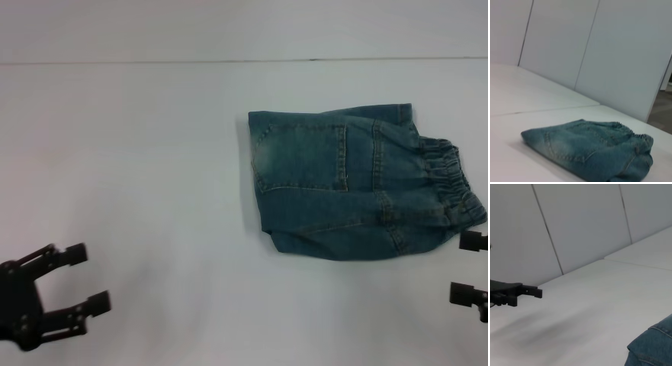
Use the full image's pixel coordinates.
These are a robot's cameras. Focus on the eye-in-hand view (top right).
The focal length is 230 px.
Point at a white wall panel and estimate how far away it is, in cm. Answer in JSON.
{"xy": [628, 49], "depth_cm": 101.5}
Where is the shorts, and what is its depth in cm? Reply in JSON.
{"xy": [591, 149], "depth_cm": 43.7}
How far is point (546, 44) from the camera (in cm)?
124.4
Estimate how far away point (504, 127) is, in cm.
52.4
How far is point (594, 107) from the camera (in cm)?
94.4
